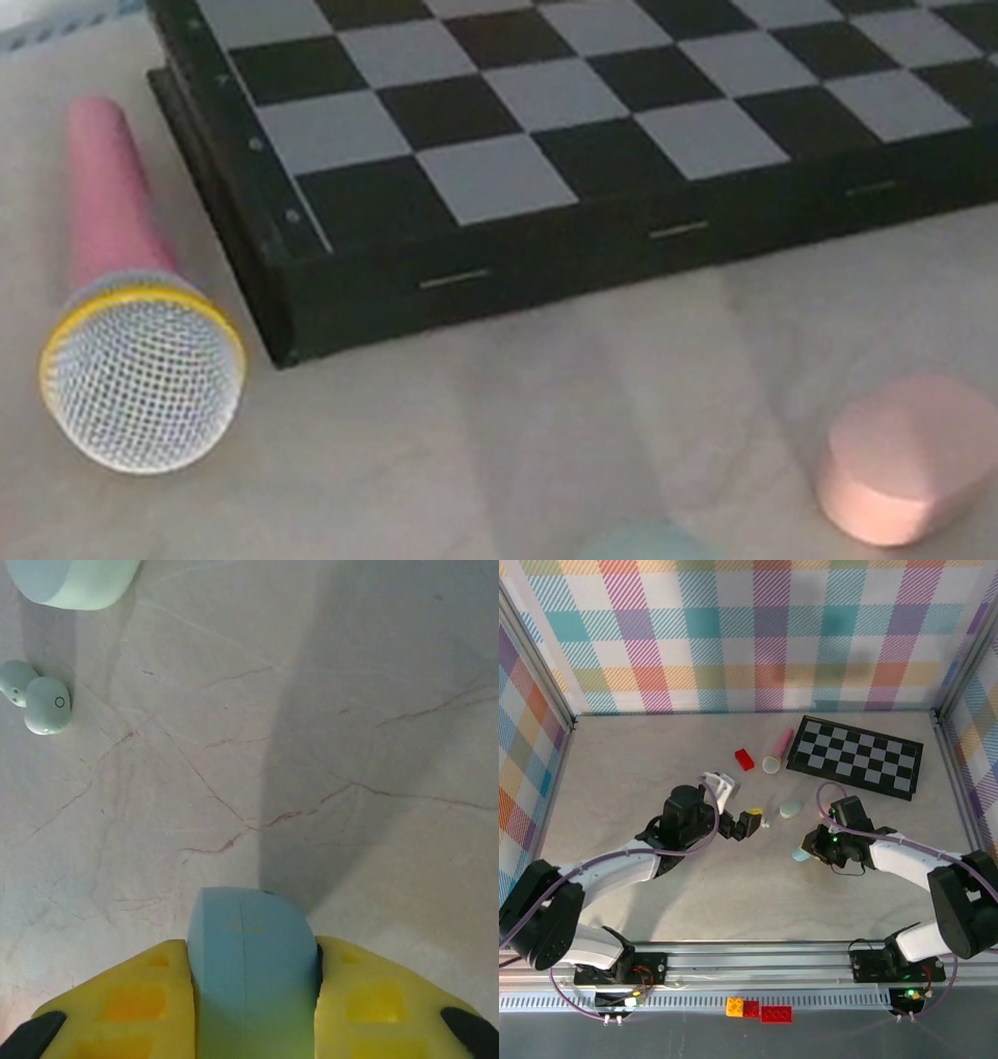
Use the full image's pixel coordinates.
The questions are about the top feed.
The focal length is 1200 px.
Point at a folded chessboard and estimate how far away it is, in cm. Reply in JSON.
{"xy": [628, 92], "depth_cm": 42.0}
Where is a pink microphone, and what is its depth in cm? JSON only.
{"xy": [132, 303], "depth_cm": 30.6}
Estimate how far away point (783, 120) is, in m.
0.417
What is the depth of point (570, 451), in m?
0.354
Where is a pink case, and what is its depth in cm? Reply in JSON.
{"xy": [908, 457], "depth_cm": 33.0}
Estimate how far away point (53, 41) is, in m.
0.486
